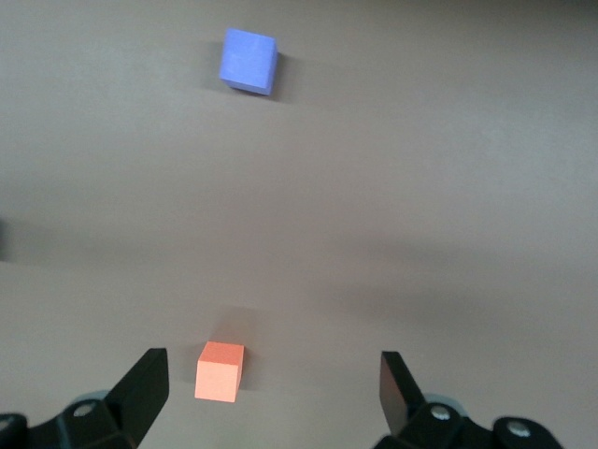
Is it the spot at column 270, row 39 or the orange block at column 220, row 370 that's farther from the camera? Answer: orange block at column 220, row 370
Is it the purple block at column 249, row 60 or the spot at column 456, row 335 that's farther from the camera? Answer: spot at column 456, row 335
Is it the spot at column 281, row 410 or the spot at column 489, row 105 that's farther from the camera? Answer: spot at column 281, row 410
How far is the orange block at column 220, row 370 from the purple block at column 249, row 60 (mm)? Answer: 429
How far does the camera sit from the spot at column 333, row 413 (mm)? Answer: 613
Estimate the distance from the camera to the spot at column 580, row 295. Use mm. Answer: 573
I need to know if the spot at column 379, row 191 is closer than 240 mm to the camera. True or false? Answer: False.
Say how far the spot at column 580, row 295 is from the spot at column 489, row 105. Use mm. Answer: 340
